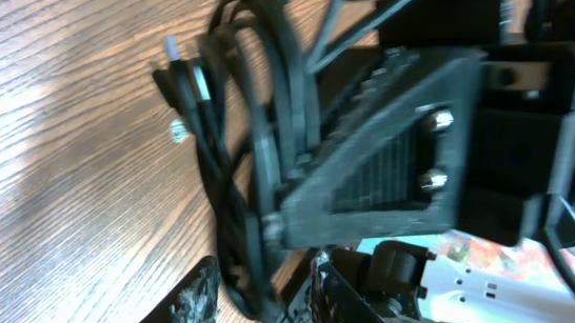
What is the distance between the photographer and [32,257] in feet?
0.838

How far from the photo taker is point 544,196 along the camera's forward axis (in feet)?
0.407

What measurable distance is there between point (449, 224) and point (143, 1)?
33.4cm

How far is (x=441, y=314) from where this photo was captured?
380 millimetres

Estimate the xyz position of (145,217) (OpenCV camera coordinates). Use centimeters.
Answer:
(-13.8, 5.4, 32.8)

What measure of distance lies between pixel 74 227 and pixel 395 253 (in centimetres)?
35.4

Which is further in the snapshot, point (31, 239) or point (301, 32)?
point (301, 32)

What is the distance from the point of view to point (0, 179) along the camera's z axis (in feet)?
0.788

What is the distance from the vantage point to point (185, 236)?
1.189 feet

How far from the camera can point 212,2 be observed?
38.9 centimetres

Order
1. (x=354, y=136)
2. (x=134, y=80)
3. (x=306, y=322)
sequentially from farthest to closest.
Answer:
(x=306, y=322)
(x=134, y=80)
(x=354, y=136)

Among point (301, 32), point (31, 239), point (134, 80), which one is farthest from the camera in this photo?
point (301, 32)

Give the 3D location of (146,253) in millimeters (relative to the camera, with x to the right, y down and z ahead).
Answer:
(-138, 90, 329)

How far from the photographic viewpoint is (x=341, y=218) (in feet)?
0.334

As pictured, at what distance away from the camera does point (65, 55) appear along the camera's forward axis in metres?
0.273

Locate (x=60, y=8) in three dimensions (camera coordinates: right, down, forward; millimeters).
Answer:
(-189, -127, 270)

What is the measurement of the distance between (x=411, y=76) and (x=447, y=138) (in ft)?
0.080

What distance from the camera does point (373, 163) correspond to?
0.349 ft

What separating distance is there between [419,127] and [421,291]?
0.340 meters

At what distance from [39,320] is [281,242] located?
0.275m

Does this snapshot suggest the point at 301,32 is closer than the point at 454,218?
No

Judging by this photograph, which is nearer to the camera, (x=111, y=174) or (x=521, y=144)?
(x=521, y=144)
